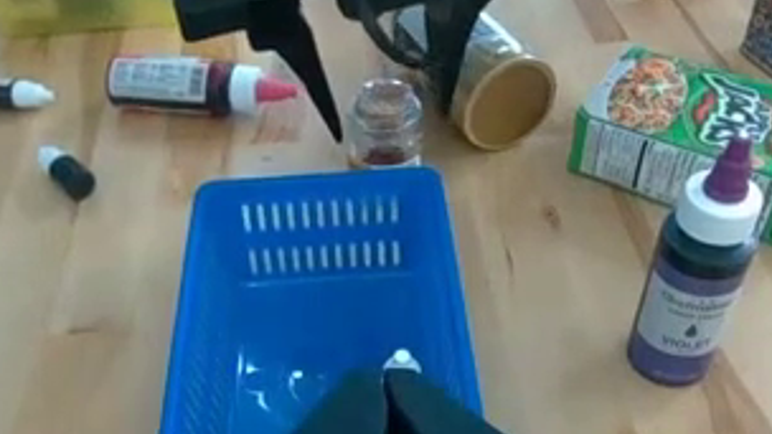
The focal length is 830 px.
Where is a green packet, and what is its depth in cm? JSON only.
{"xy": [669, 107], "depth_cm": 42.4}
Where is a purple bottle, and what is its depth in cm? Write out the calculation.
Position in the image: (709, 234)
Opposite edges: (659, 243), (741, 277)
Size in the image = √((741 − 659)² + (277 − 243)²) = 89 px
True size ≈ 3.1 cm
Depth = focal length × true size / size in the image = 830 × 3.1 / 89 = 28.9 cm
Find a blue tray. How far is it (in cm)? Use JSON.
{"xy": [318, 267], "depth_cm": 41.0}
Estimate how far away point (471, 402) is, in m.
0.290
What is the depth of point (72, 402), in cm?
37.4
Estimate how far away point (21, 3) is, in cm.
60.1
